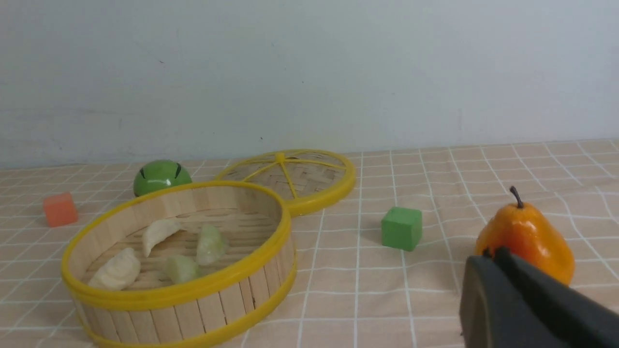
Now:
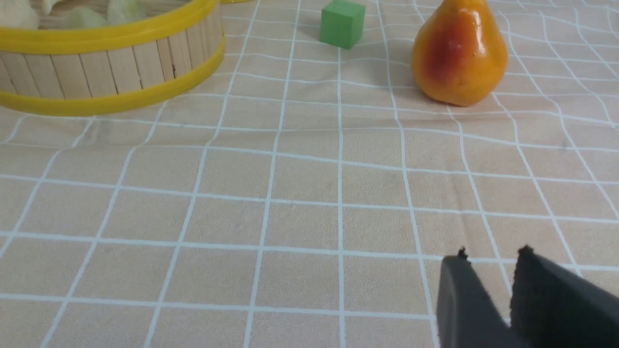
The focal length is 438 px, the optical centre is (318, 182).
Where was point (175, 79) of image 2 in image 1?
[255, 309]
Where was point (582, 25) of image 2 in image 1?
out of view
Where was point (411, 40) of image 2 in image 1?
[472, 238]
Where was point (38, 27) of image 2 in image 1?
[139, 271]
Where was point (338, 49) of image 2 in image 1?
[401, 252]
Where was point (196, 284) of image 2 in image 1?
out of view
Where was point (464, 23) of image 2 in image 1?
[520, 235]
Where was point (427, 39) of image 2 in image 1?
[487, 250]
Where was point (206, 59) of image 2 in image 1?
[281, 284]
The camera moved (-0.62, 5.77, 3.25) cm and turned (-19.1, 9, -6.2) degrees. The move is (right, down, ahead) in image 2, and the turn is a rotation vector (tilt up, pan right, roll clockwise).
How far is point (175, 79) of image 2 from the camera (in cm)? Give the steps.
Match in image 1: (255, 309)
Lens distortion: small
Without the rotation = (255, 309) rotated by (19.1, -9, 6.2) degrees = (180, 150)
Parallax in y = 150 - 79 = 71 px
Pixels from centre = 150 - 182 = -32 px
Depth = (focal length * move down - pixels from centre * move ahead) / parallax = (438 * 5.77 - (-32) * 3.25) / 71 = (2527.26 - (-104)) / 71 = 2631.26 / 71 = 37.1 cm
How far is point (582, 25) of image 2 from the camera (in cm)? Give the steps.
Match in image 1: out of view, so can't triangulate
Depth by eye ~ 52.8 cm
